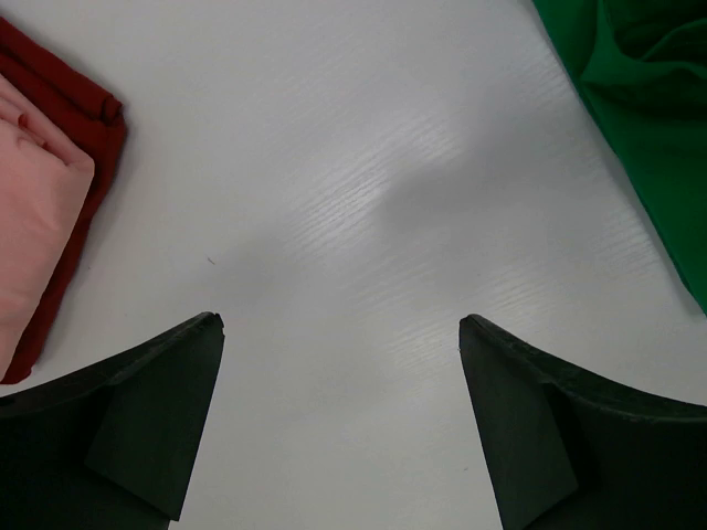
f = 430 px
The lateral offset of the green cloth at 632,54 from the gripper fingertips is 5.3 inches to the right.
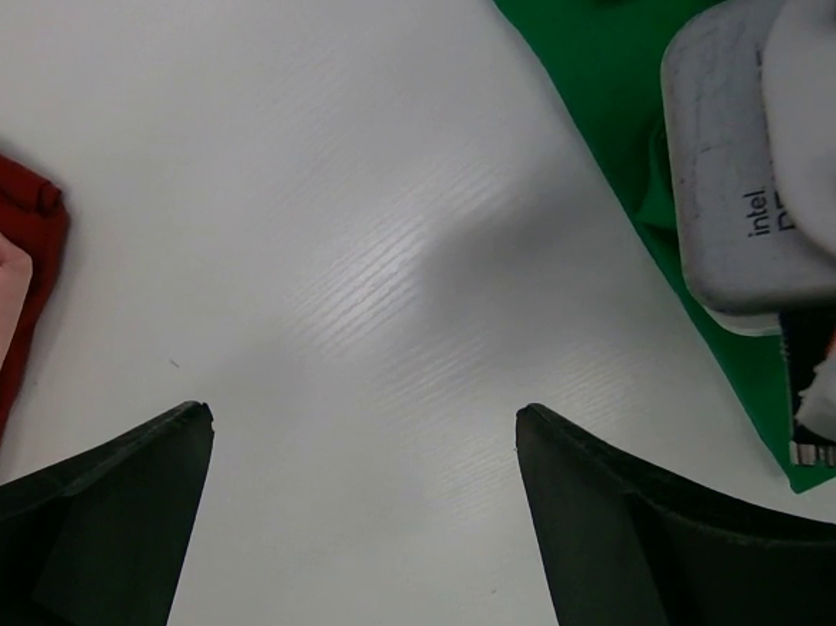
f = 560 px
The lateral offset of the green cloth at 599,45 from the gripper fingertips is 3.8 inches to the right.
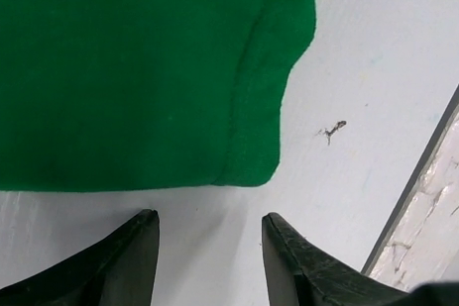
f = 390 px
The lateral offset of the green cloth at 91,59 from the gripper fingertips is 1.3 inches to the left.
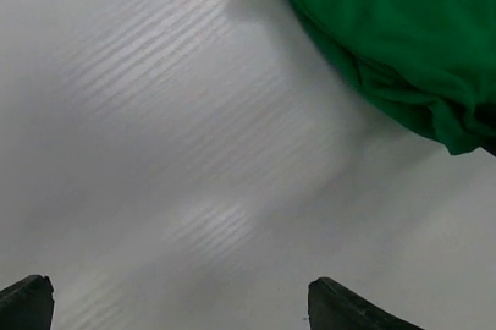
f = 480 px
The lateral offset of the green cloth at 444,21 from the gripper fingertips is 5.3 inches to the right.
